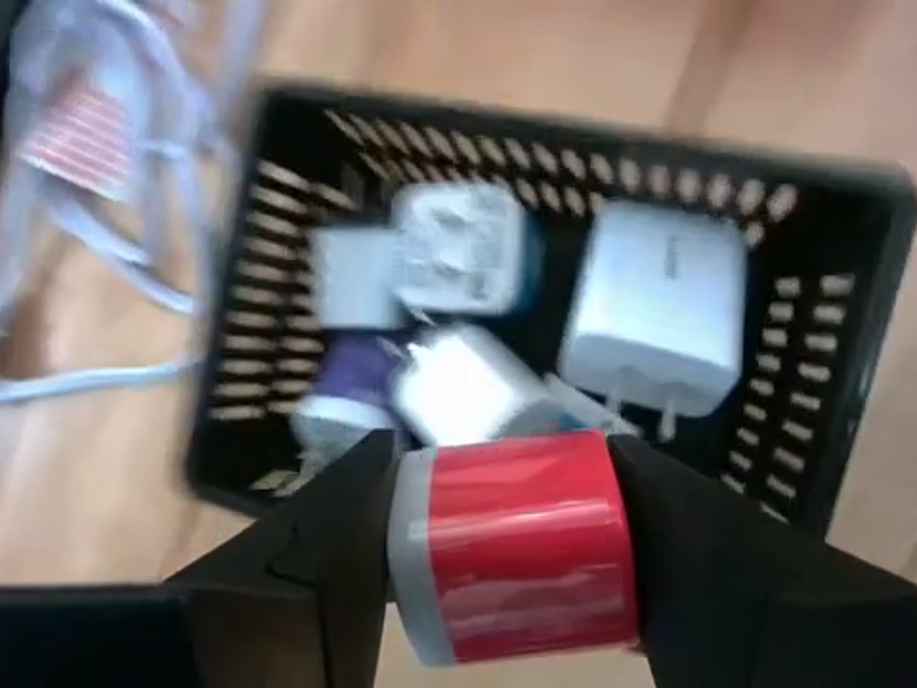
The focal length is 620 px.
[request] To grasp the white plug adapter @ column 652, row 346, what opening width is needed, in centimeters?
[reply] Around 4.4 cm, I'd say.
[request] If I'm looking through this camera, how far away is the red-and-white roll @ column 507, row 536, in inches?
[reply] The camera is 3.2 in from the red-and-white roll @ column 507, row 536.
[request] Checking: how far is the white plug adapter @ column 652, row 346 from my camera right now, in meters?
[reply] The depth is 0.160 m.
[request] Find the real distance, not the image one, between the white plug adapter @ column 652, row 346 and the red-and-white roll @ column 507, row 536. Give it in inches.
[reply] I'd say 3.7 in.
